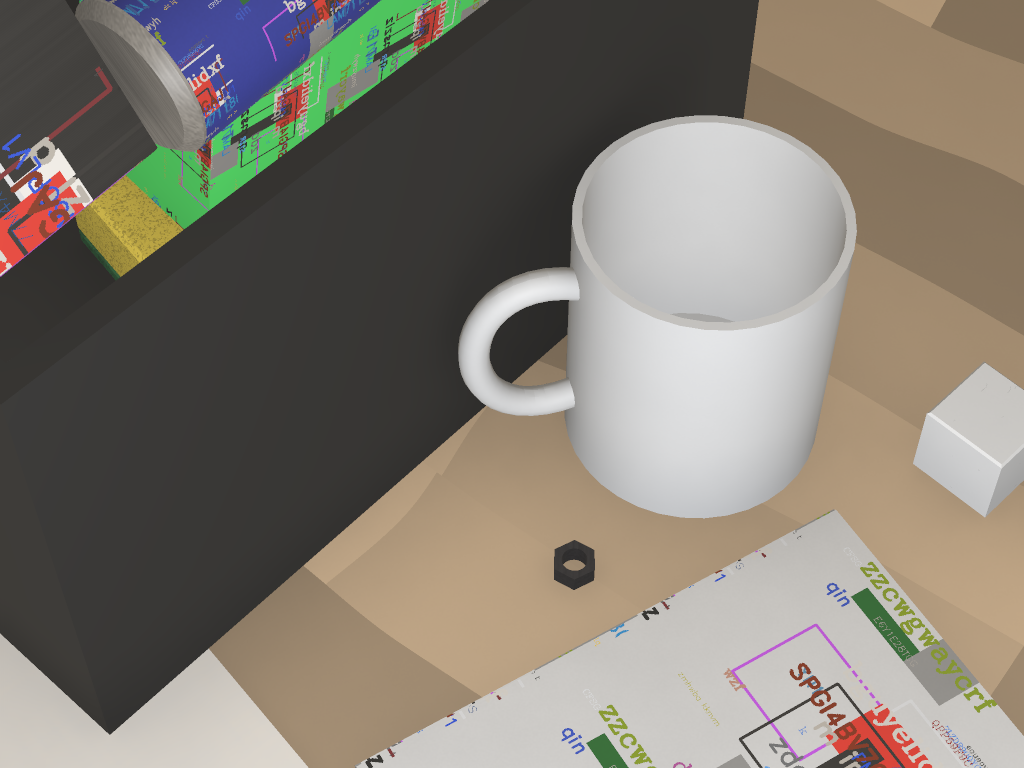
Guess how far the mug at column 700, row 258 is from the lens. About 70.4 cm from the camera.
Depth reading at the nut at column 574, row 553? That's 67.0 cm.
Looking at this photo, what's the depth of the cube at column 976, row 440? Looks like 66.5 cm.
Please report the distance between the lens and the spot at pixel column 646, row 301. Around 71.9 cm.
